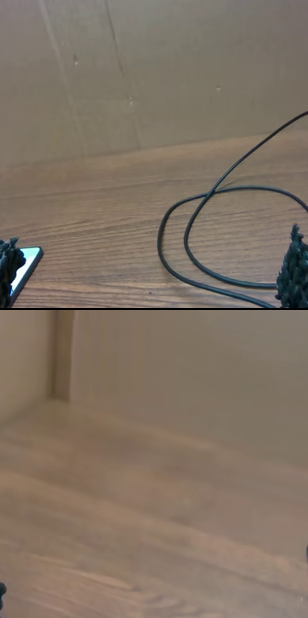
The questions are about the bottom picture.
[INFO] the point at 300,384 depth: 0.851 metres.
[INFO] viewer distance to the point at 197,418: 0.969 metres.
[INFO] depth of the point at 25,561: 0.554 metres.
[INFO] the point at 250,351–the point at 197,418 distance: 0.220 metres.
[INFO] the point at 250,351 z distance from camera: 0.854 metres.
[INFO] distance camera to the point at 115,581: 0.542 metres.
